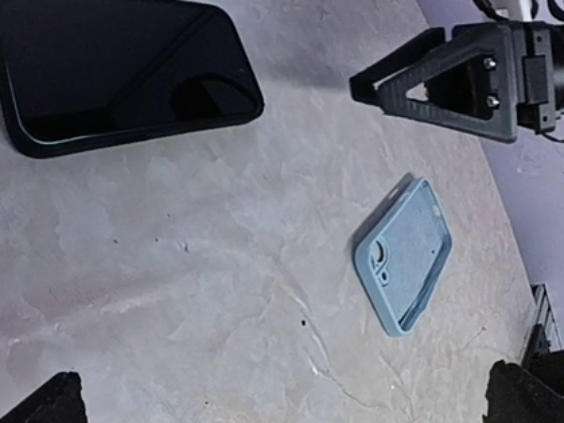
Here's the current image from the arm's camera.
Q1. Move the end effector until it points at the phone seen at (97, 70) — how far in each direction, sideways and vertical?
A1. 8.1 cm to the left, 3.8 cm up.

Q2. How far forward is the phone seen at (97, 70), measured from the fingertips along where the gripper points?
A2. 13.4 cm.

